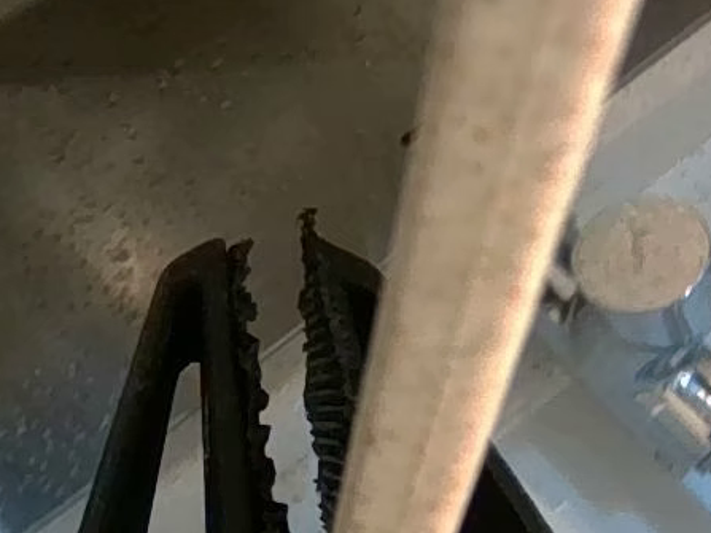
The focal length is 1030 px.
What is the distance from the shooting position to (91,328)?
0.377m

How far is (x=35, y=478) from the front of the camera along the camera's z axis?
1.152 ft

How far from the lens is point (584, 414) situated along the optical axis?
463 mm

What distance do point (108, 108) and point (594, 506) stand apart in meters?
0.263

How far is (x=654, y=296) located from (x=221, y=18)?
20.8cm

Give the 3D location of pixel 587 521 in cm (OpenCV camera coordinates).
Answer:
(9.4, 10.7, 44.5)

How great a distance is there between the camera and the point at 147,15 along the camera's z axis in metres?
0.435

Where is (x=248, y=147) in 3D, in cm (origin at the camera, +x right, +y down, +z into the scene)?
(-4.5, -4.8, 41.3)

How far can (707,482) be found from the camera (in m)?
0.444

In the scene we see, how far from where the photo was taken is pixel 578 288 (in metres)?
0.374

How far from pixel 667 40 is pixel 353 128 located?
131 millimetres

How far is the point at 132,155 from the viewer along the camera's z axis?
40.8cm

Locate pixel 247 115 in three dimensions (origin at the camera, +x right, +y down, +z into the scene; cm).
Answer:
(-4.6, -6.2, 41.9)

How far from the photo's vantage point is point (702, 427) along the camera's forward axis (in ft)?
1.321

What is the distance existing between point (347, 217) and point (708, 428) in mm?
155

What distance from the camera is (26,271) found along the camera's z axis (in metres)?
0.385
